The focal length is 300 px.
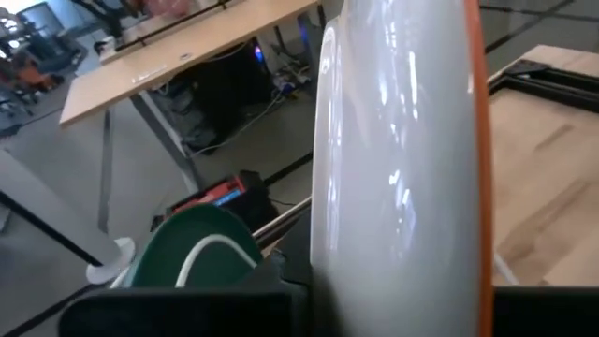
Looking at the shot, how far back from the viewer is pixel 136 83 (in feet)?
4.77

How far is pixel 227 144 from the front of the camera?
7.452 feet

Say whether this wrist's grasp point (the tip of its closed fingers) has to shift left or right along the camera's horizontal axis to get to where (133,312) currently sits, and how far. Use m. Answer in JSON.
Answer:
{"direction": "left", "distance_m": 0.030}

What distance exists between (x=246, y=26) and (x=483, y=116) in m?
1.80

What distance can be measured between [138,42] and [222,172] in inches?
39.73

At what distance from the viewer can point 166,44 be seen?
1.83m

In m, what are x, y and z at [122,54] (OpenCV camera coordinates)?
(-1.159, -0.749, 1.934)

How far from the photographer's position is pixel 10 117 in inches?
146.55

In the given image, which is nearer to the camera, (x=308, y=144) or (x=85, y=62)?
(x=308, y=144)

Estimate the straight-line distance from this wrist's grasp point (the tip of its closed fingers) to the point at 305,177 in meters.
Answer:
1.69

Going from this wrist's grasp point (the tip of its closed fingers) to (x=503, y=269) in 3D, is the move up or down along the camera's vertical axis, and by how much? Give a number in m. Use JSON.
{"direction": "down", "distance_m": 0.103}

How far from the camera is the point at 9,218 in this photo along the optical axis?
7.746 ft

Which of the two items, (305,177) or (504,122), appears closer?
(504,122)

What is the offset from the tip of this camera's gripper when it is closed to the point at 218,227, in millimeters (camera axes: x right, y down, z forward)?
(-90, 35, 180)

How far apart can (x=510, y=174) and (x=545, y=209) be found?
7.2 cm

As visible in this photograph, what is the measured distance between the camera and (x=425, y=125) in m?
0.06

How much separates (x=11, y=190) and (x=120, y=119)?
213.2 cm

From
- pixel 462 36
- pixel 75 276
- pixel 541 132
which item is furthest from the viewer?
pixel 75 276

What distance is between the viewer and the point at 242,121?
7.930 feet

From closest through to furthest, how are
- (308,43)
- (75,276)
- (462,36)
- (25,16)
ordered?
(462,36), (75,276), (308,43), (25,16)

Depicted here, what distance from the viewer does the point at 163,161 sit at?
2353 millimetres

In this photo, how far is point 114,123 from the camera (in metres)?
3.16

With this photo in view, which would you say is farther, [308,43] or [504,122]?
[308,43]

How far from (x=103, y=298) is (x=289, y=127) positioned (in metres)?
2.19

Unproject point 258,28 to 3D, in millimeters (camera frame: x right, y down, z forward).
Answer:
(-225, -737, 1561)

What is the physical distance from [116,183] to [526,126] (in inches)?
100.70

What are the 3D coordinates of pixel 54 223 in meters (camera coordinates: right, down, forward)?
(-1.170, 0.246, 1.418)
